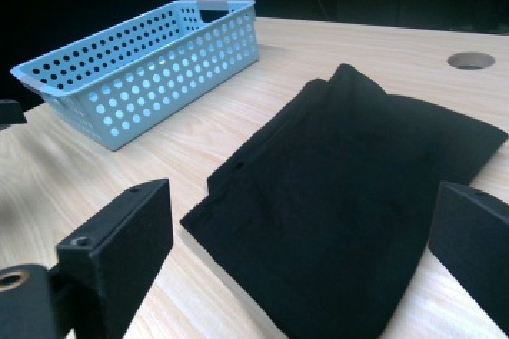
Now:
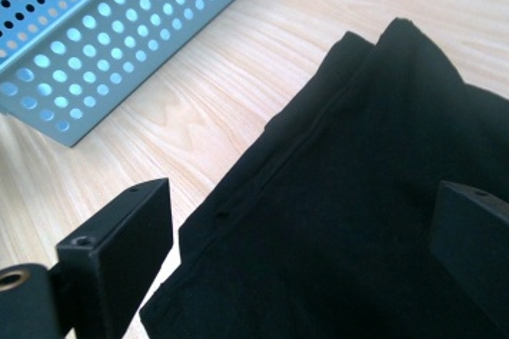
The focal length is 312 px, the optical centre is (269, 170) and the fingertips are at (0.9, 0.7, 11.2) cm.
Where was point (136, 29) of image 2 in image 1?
[176, 76]
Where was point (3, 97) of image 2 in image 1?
[88, 102]
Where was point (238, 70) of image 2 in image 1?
[243, 105]
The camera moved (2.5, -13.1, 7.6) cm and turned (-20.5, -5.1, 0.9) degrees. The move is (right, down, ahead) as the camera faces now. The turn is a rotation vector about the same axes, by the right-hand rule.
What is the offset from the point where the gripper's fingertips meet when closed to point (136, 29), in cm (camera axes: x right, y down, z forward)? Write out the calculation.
In image 1: (176, 76)
Lens distortion: small
Corrected for the turn = (176, 76) rotated by (20.5, 5.1, -0.9) degrees = (188, -61)
Disparity in y = -61 - 29 = -90 px
Pixels from centre = -61 - 170 = -231 px
Depth = (focal length · move down - pixels from centre · move ahead) / disparity = (312 · (-13.1) - (-231) · 7.6) / (-90) = (-4087.2 - (-1755.6)) / (-90) = -2331.6 / (-90) = 25.9 cm
Right of the camera ≈ -11.2 cm
Down from the camera ≈ -11.8 cm
From the fingertips = (right, down, depth) - fingertips = (-11.2, -11.8, 25.9) - (0.9, 0.7, 11.2) = (-12.1, -12.5, 14.7) cm
Is that point where the fingertips would close? no
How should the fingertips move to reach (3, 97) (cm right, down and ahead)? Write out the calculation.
In image 1: (88, 102)
Lens distortion: small
Corrected for the turn = (88, 102) rotated by (20.5, 5.1, -0.9) degrees = (97, -20)
Disparity in y = -20 - 97 = -117 px
Pixels from centre = -20 - 170 = -190 px
Depth = (focal length · move down - pixels from centre · move ahead) / disparity = (312 · (-13.1) - (-190) · 7.6) / (-117) = (-4087.2 - (-1444)) / (-117) = -2643.2 / (-117) = 22.6 cm
Right of the camera ≈ -19.5 cm
Down from the camera ≈ -5.3 cm
From the fingertips = (right, down, depth) - fingertips = (-19.5, -5.3, 22.6) - (0.9, 0.7, 11.2) = (-20.4, -6.0, 11.4) cm
Is that point where the fingertips would close? no
